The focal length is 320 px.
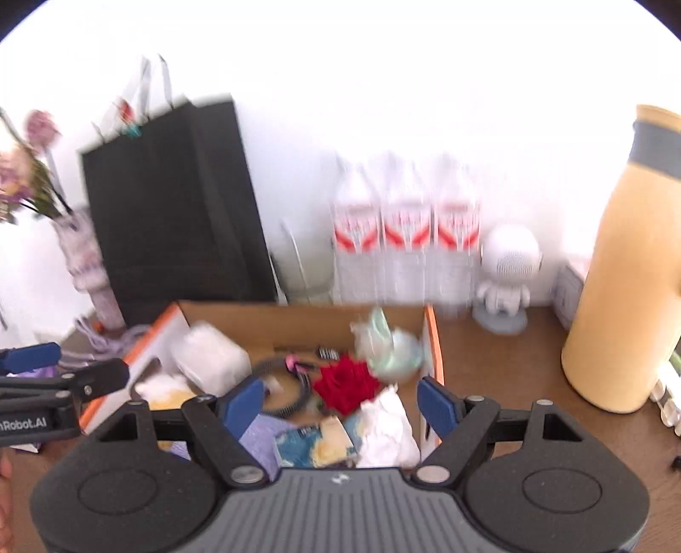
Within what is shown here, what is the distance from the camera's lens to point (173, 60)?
0.311m

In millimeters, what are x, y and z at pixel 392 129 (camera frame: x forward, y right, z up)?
(346, 63, 221)

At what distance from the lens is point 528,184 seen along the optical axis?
34.7 cm

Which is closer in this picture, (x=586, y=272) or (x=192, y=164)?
(x=192, y=164)

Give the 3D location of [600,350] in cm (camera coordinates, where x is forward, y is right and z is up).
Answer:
(24.4, 26.8, -4.5)

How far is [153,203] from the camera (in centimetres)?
33.5

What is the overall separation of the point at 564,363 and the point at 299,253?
37.6 centimetres

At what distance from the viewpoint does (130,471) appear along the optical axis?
48 millimetres

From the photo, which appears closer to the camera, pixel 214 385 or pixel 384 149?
pixel 214 385

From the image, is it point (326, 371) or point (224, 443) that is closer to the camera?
point (224, 443)

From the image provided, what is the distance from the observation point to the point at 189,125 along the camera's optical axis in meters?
0.269

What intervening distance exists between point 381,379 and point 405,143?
282 mm

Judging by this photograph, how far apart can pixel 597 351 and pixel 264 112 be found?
49.0 cm

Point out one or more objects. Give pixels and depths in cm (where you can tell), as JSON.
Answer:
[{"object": "pale crumpled bag", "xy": [392, 348], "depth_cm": 31.0}, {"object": "box", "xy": [432, 336], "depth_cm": 28.9}, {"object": "yellow flask", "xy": [617, 297]}, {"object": "rose", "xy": [346, 383], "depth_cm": 29.3}]

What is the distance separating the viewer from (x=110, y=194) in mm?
339

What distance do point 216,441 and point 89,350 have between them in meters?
0.568

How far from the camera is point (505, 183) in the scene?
1.162 ft

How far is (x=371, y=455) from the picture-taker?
23.3cm
